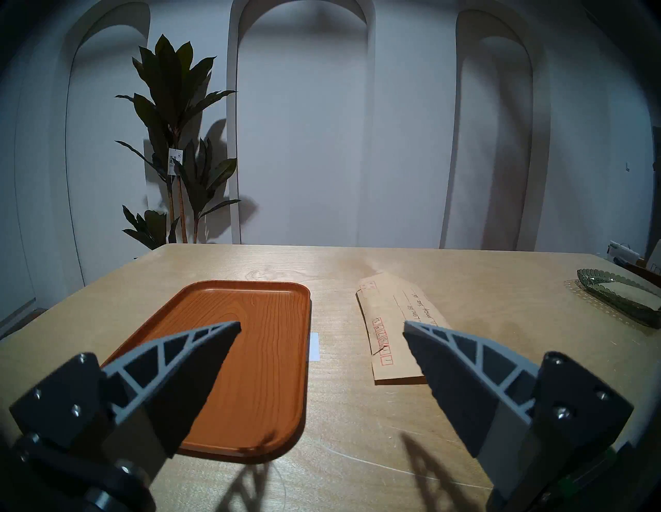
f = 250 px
[request] Compare the depth of pixel [269, 141] and pixel [506, 222]; which is closer to the camera? Reply in plain English.
[reply] When pixel [269, 141] and pixel [506, 222] are compared by distance to the camera, the closer is pixel [269, 141].
[request] How far apart, point to point, are pixel [564, 341] and pixel [464, 62]? Reply in plain English.
[reply] The distance from pixel [564, 341] to pixel [464, 62] is 1.93m.
[request] I want to know how far pixel [269, 141] is from pixel [494, 70]. Reply in plain English.
[reply] Straight-line distance, pixel [269, 141] to pixel [494, 70]: 1.62m.
[request] Based on this photo, what's the distance between pixel [506, 222] and pixel [215, 148]? Reply in plain English.
[reply] Measured point to point, pixel [506, 222] and pixel [215, 148] are 2.04m apart.
[request] How far away does pixel [215, 148] sit from the point where this was shot? Reply in plain English.
[reply] The estimated depth of pixel [215, 148] from the camera is 1.29m.
[request] Checking: how far is pixel [564, 341] from my camera right now? Reply in plain English.
[reply] From the viewpoint of this photo, pixel [564, 341] is 0.24m away.
[request] what depth is pixel [494, 70] at
Reply in plain English.
[reply] From the viewpoint of this photo, pixel [494, 70] is 1.45m away.
[request] camera to pixel [464, 62] distance pls
Reply in plain English.
[reply] Seen from the camera, pixel [464, 62] lies at a depth of 1.42m.
